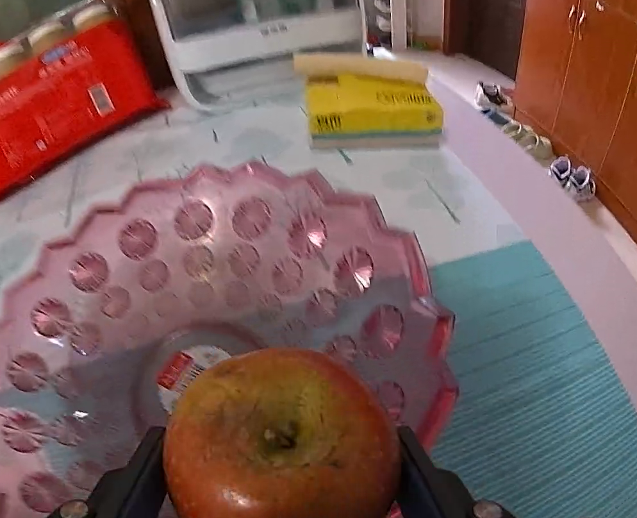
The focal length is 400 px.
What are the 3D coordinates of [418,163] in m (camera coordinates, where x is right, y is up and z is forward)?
(0.098, 0.096, 0.371)

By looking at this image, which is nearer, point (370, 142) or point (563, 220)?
point (563, 220)

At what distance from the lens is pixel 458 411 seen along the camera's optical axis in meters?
0.207

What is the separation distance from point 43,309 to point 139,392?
89 mm

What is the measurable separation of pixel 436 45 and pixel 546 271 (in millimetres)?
3199

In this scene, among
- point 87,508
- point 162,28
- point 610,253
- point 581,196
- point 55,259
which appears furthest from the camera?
point 581,196

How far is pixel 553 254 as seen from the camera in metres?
0.288

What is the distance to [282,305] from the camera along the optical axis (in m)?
0.251

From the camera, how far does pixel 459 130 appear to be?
418 millimetres

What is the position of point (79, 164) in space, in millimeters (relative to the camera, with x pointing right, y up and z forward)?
(-311, 140, 444)

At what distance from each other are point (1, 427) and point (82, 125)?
421mm

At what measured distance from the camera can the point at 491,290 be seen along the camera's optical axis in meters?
0.265

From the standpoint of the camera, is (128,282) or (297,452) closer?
(297,452)

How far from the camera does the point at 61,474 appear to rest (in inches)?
5.98

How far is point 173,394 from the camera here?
218mm

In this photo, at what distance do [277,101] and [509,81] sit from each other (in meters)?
2.599

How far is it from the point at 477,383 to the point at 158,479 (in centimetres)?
19.4

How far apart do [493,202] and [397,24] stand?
2.974m

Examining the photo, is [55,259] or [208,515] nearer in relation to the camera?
[208,515]

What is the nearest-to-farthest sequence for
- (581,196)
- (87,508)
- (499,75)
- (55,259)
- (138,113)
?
(87,508), (55,259), (138,113), (581,196), (499,75)

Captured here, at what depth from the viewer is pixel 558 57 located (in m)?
1.429

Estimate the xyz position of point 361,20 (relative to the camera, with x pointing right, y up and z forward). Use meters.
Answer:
(0.062, 0.310, 0.438)

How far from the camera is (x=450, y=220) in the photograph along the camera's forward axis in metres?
0.315
